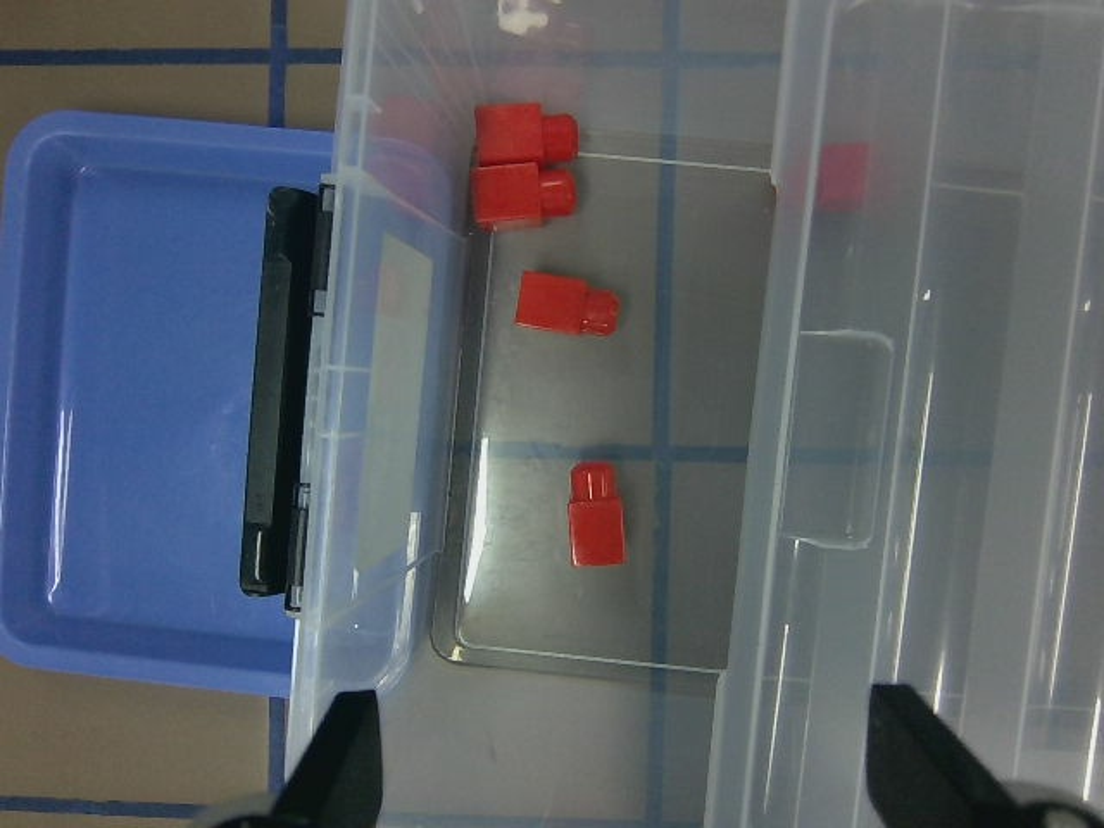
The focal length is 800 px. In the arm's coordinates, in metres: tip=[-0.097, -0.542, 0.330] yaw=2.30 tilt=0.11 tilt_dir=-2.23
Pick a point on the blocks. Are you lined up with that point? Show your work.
Blocks: pixel (595, 511)
Where the gripper would land: (594, 516)
Gap right in the picture: about 0.001 m
Gap up in the picture: about 0.004 m
Picture right, in the arm's axes = (cos(yaw), sin(yaw)) = (cos(2.30), sin(2.30)) = (-0.666, 0.746)
Picture up, in the arm's axes = (-sin(yaw), cos(yaw)) = (-0.746, -0.666)
Move = gap right * picture right + gap up * picture up = 0.001 * (-0.666, 0.746) + 0.004 * (-0.746, -0.666) = (-0.004, -0.002) m
Goal = tip + move = (-0.097, -0.542) + (-0.004, -0.002) = (-0.101, -0.544) m
Length of the move = sqrt((-0.004)^2 + (-0.002)^2) = 0.004 m
Lined up (within 0.02 m)? 0.004 < 0.02, so yes
